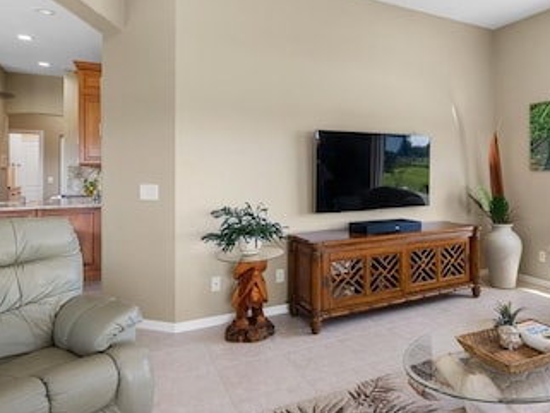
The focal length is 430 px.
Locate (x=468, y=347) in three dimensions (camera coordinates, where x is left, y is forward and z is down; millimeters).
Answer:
(-944, 1984, 680)

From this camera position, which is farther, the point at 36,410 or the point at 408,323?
the point at 408,323

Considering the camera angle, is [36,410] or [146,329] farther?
[146,329]

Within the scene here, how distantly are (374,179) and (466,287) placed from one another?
1.57 metres

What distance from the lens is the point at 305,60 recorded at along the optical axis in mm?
3962

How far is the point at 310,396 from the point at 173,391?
83 cm

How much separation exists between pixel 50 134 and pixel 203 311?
6.17 metres

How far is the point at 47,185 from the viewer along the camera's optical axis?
8.79m

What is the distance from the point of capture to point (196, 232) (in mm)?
3781

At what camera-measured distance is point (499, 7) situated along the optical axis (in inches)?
159

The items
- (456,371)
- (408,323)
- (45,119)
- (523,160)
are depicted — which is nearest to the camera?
(456,371)

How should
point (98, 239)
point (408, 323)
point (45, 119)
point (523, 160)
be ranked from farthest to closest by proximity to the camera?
point (45, 119) > point (98, 239) > point (523, 160) > point (408, 323)

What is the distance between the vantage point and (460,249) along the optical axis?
158 inches

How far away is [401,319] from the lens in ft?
12.3

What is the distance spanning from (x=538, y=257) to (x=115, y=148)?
14.4ft

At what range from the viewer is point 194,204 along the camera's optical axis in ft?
12.3

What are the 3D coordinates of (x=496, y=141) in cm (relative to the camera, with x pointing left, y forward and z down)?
(-262, 459, -76)

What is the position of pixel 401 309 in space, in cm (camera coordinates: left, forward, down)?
(-123, 401, 97)

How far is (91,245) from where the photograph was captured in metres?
5.54

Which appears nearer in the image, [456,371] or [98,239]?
[456,371]

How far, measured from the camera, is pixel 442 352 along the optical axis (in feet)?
7.13

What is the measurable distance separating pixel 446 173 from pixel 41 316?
12.6ft

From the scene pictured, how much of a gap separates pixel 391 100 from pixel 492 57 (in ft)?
5.60
